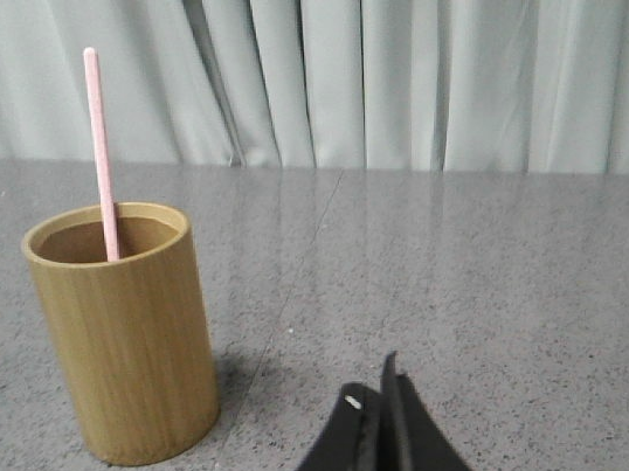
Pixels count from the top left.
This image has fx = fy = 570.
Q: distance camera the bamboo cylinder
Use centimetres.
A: 28.8
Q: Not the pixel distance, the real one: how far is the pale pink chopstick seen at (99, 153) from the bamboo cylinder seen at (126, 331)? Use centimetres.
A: 11.0
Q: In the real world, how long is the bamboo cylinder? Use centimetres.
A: 14.9
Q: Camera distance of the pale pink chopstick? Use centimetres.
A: 33.0
